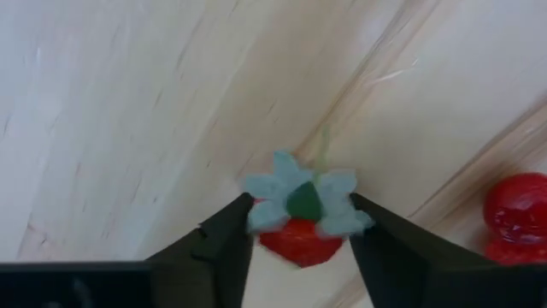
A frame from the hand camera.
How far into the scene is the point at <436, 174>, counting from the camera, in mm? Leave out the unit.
107
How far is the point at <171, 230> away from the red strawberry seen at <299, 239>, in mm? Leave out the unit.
64
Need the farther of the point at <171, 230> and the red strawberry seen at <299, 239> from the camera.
point at <171, 230>
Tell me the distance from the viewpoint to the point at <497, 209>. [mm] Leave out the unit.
98
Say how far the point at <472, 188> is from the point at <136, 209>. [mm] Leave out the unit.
137
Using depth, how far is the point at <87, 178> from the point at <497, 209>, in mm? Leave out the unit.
154
